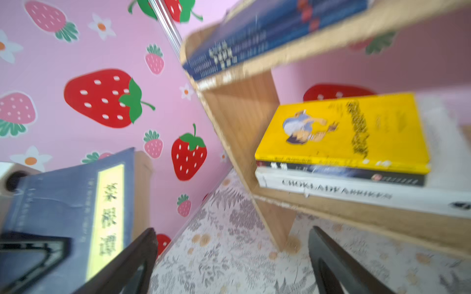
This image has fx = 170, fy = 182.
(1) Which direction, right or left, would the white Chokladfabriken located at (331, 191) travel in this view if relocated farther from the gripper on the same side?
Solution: right
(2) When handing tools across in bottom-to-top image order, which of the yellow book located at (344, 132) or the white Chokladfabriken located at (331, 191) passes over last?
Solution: the yellow book
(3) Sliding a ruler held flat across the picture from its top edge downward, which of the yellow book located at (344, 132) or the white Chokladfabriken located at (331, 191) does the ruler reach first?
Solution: the yellow book
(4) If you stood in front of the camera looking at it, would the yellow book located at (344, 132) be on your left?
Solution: yes
